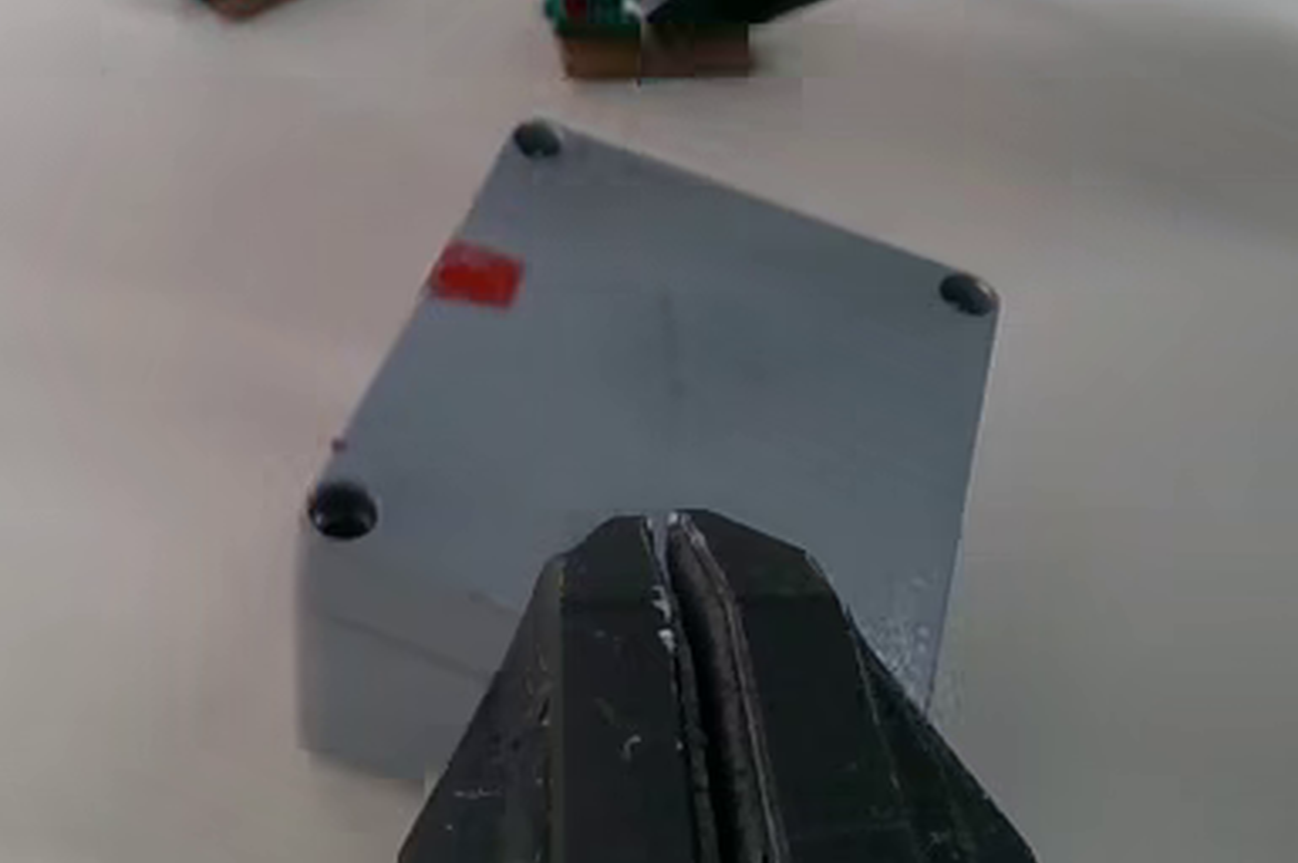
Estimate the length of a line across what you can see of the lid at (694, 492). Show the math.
True size: about 7.0 cm
Opposite edges: (344, 427), (957, 542)
Size in pixels = sqrt((957 - 344)^2 + (542 - 427)^2) = 624 px
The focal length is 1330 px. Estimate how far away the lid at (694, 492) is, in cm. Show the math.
Distance from the camera = focal length * true size / size in pixels = 1330 * 7.0 / 624 = 14.9 cm
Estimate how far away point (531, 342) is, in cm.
15.4
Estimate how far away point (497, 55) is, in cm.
25.8
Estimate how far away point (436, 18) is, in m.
0.262
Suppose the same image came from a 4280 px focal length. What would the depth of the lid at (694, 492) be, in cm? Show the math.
Distance from the camera = focal length * true size / size in pixels = 4280 * 7.0 / 624 = 48.0 cm
